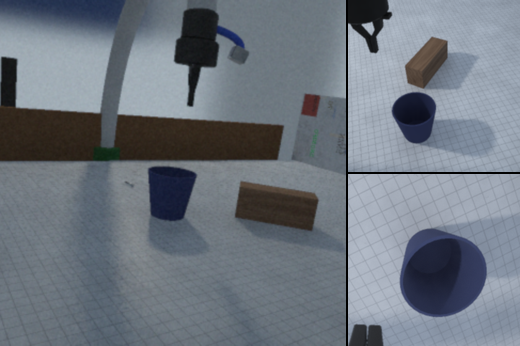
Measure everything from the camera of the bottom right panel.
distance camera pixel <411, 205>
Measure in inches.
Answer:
10.7
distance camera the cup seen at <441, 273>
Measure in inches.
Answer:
11.7
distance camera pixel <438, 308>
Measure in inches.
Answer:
9.7
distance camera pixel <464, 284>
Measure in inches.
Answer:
10.3
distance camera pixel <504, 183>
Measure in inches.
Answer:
11.3
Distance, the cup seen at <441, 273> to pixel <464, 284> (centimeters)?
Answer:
4.6
